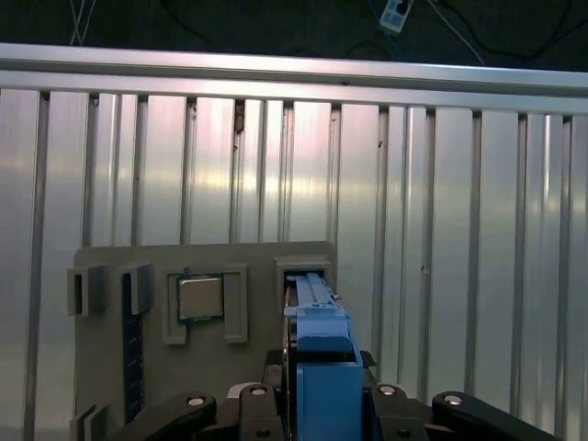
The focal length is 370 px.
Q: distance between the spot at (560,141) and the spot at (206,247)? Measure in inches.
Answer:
12.3 inches
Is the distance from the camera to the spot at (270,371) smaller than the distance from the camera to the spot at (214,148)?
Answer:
Yes
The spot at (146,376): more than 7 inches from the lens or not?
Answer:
Yes
